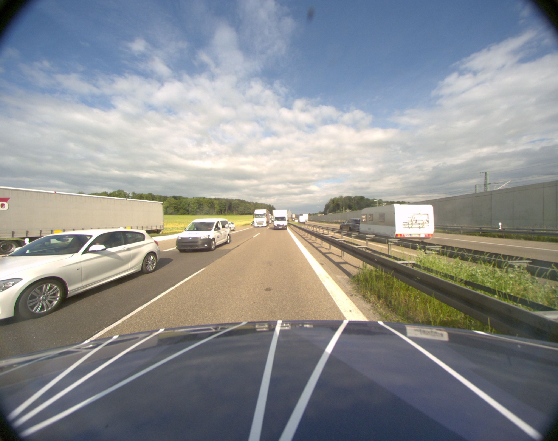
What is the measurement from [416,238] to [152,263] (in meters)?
11.0

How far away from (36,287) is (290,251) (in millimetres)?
8326

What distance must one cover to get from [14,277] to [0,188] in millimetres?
15335

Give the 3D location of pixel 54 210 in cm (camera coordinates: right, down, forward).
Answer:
(-1606, -87, 1392)

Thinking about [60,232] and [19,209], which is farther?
[60,232]

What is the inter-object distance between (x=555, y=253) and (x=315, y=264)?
11.8m

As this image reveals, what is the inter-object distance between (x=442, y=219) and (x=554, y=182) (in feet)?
68.2

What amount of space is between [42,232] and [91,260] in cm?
1510

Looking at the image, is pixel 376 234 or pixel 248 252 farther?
pixel 376 234

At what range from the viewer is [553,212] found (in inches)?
706

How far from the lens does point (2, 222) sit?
38.4 ft

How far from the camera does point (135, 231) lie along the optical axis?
1945 cm

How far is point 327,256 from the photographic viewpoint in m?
8.56

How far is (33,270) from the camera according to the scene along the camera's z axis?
3.47 metres

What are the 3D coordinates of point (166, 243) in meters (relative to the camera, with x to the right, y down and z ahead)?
(-9.20, 1.67, 15.91)

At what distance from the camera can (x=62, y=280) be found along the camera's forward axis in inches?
143

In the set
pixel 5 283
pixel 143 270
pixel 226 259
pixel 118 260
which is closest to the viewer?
pixel 5 283

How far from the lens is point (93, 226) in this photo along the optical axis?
53.1 feet

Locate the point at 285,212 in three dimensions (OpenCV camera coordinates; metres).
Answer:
(0.84, -1.57, 30.55)

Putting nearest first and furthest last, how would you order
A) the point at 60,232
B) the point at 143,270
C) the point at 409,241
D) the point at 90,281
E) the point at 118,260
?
the point at 90,281, the point at 118,260, the point at 143,270, the point at 409,241, the point at 60,232

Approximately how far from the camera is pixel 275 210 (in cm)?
3127

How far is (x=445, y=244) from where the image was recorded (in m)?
8.04
